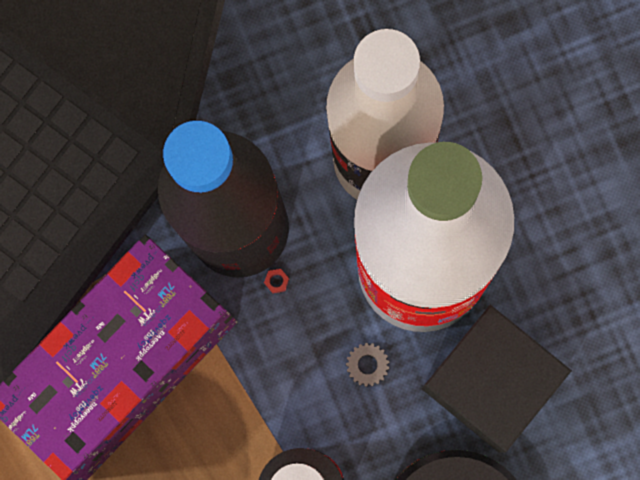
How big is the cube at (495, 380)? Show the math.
Real span ~ 5.9 cm
Edges: (462, 422), (530, 338)
Span in the image = sqrt((530 - 462)**2 + (422 - 338)**2) = 108 px
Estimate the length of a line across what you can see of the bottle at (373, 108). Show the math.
Real span ~ 6.6 cm
Edges: (330, 140), (429, 69)
Span in the image = sqrt((429 - 330)**2 + (140 - 69)**2) = 122 px
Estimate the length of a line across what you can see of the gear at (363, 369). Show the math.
Real span ~ 2.3 cm
Edges: (354, 381), (379, 350)
Span in the image = sqrt((379 - 354)**2 + (381 - 350)**2) = 40 px
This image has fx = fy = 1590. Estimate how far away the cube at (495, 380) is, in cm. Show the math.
Depth = focal length * real span / span in the image = 1590 * 5.9 / 108 = 86.9 cm
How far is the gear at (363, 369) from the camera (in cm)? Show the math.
Depth = focal length * real span / span in the image = 1590 * 2.3 / 40 = 91.4 cm
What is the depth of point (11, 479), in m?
0.929
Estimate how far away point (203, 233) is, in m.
0.794
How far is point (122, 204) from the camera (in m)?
0.937
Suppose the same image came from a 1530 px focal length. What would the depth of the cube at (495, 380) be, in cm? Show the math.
Depth = focal length * real span / span in the image = 1530 * 5.9 / 108 = 83.6 cm
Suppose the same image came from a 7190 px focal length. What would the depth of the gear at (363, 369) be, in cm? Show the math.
Depth = focal length * real span / span in the image = 7190 * 2.3 / 40 = 413.4 cm
